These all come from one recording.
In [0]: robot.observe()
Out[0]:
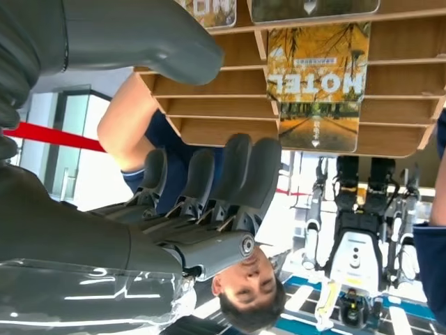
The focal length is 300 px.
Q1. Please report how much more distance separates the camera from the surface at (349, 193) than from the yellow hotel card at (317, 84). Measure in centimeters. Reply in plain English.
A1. The gap is 189.2 centimetres.

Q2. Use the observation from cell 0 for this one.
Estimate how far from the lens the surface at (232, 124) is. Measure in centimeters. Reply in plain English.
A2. Depth: 25.6 centimetres.

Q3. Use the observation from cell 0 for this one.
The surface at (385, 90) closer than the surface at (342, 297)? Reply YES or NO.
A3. YES

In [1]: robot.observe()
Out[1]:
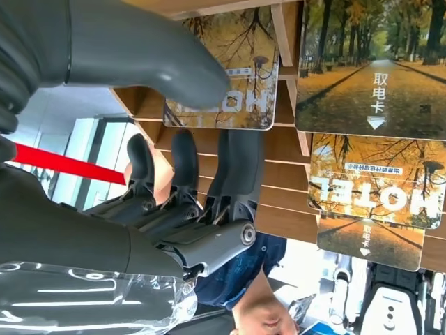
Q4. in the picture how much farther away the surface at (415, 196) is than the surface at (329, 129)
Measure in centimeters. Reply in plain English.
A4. Close to 2.1 centimetres.

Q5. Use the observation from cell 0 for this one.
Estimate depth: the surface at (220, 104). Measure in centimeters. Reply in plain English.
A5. Depth: 23.9 centimetres.

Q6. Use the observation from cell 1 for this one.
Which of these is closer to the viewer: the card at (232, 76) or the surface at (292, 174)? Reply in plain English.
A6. The card at (232, 76) is in front.

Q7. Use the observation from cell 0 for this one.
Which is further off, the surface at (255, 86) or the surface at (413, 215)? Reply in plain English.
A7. The surface at (413, 215), by depth.

